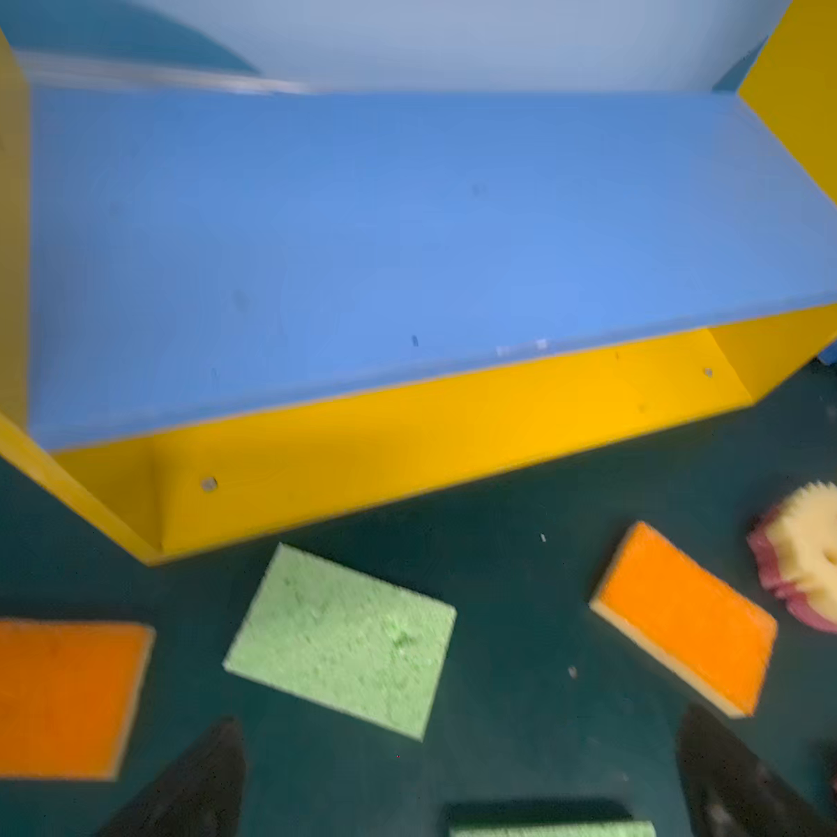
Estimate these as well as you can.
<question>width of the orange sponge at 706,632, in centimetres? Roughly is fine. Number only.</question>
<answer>7</answer>
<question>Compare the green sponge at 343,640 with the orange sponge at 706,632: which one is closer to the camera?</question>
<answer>green sponge</answer>
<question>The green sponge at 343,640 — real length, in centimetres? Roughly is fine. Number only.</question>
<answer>11</answer>
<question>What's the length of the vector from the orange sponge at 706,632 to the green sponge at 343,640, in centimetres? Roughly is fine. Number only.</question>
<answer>24</answer>
